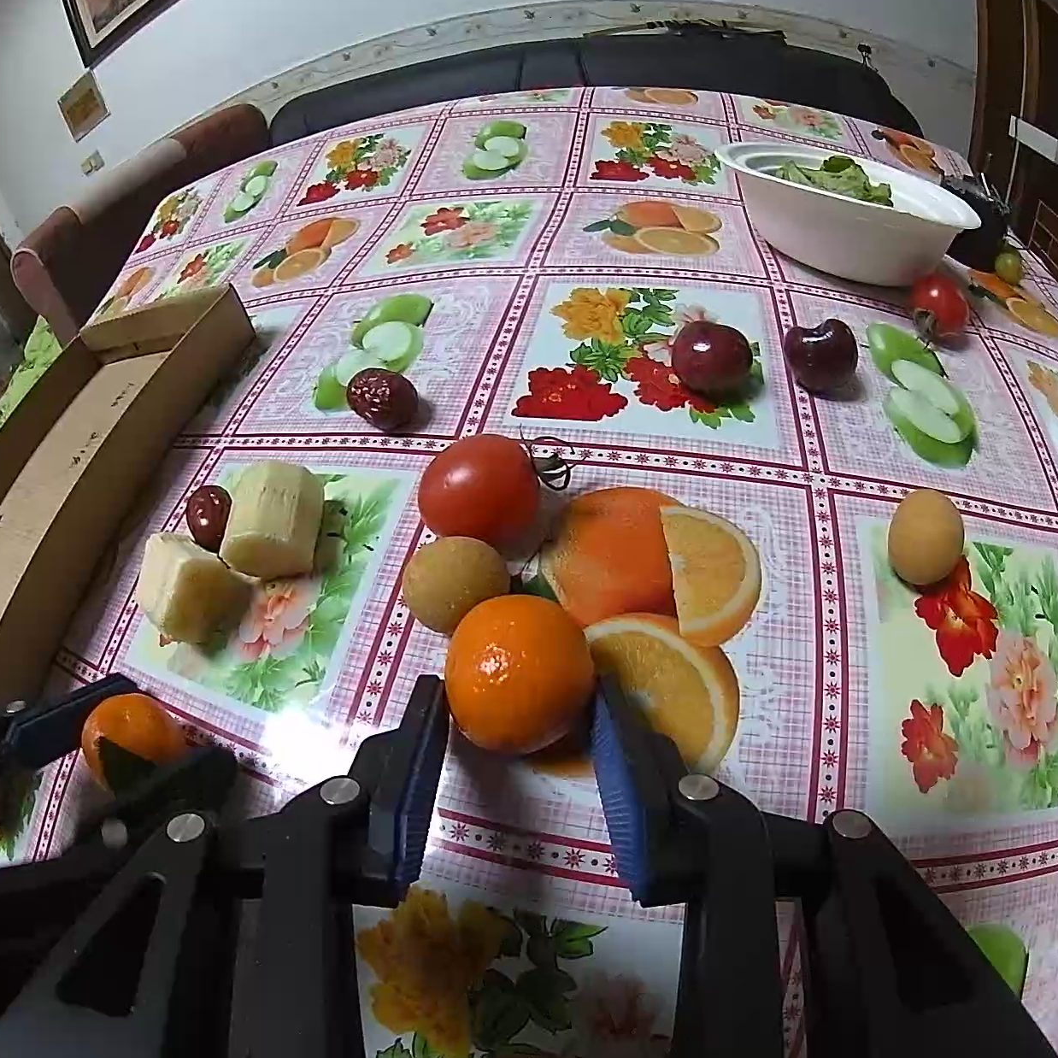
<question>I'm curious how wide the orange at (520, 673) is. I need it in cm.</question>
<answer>approx. 3.2 centimeters</answer>
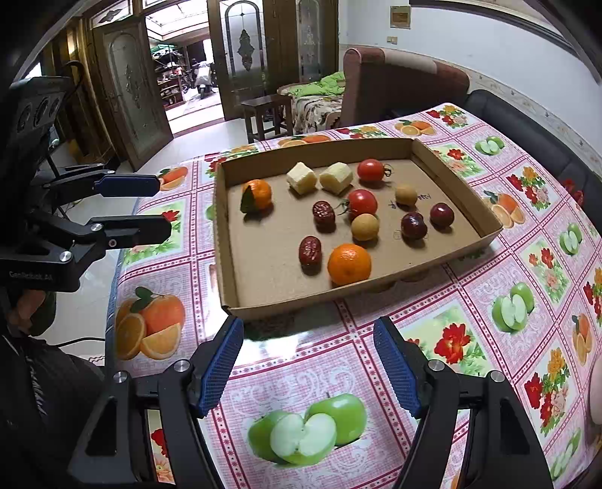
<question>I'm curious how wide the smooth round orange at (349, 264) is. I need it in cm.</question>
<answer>approx. 3.6 centimeters</answer>
